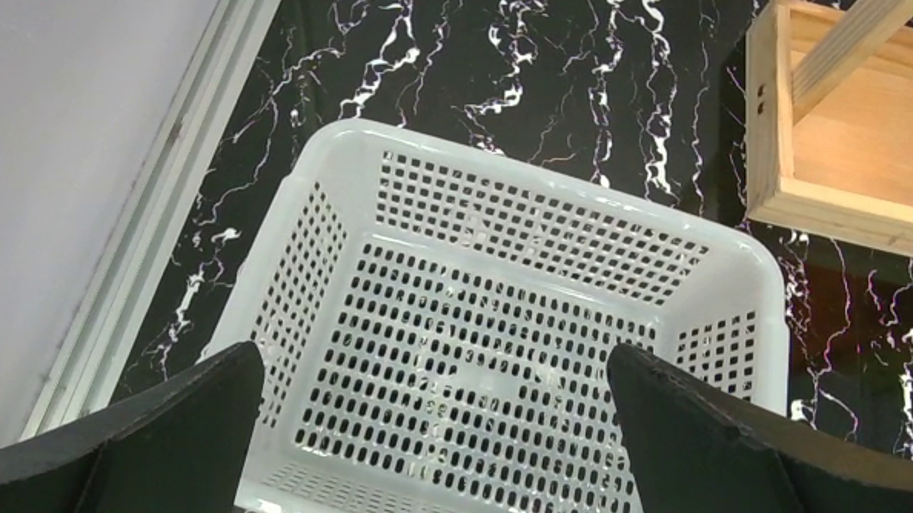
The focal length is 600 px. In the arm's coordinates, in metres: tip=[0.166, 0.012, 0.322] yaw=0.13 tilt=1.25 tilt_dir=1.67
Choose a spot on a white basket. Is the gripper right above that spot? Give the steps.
White basket: at (437, 292)
Where the gripper would land: (399, 468)
Error right in the picture: about 0.025 m
Error up in the picture: about 0.141 m
Picture right, in the arm's axes = (cos(yaw), sin(yaw)) = (cos(0.13), sin(0.13)) = (0.992, 0.130)
Picture up, in the arm's axes = (-sin(yaw), cos(yaw)) = (-0.130, 0.992)
Move = error right * picture right + error up * picture up = 0.025 * (0.992, 0.130) + 0.141 * (-0.130, 0.992) = (0.006, 0.143) m
Target = tip + move = (0.166, 0.012) + (0.006, 0.143) = (0.172, 0.155) m
Length of the move = sqrt(0.006^2 + 0.143^2) = 0.143 m
Lined up (within 0.02 m)? 0.143 >= 0.02, so no
